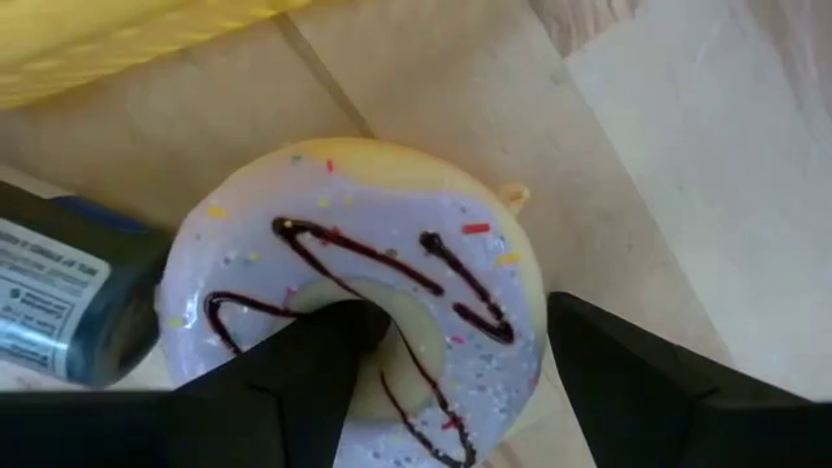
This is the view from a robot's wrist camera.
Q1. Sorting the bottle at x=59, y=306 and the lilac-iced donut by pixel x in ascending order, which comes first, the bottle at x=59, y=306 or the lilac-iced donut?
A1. The bottle.

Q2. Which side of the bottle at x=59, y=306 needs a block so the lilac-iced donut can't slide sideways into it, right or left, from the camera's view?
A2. Right.

